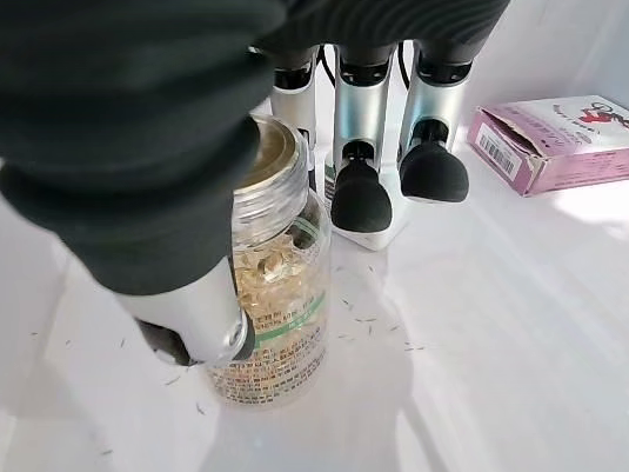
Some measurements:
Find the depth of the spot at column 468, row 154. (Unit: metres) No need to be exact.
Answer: 0.26 m.
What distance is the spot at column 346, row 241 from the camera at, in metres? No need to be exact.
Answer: 0.20 m.
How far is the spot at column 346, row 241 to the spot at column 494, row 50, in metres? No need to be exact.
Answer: 0.17 m.
